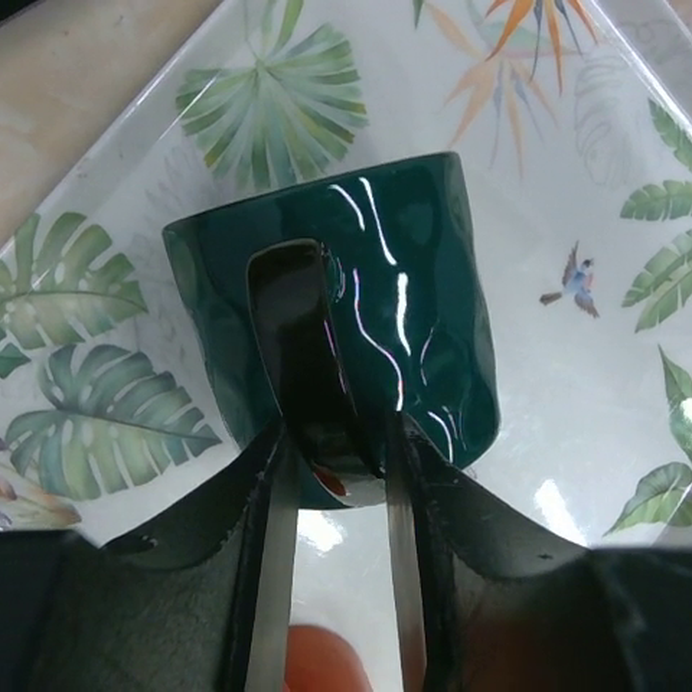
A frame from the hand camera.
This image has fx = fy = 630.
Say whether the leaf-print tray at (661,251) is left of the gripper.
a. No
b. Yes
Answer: a
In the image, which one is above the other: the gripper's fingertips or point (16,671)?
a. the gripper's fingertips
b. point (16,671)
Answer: a
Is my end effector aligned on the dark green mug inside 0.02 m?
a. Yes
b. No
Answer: b
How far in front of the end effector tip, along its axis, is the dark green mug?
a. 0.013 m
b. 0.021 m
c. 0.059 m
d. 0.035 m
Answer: d
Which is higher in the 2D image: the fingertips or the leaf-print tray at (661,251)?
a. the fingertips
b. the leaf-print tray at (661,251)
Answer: b
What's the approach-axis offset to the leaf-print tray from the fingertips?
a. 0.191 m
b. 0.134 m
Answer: b
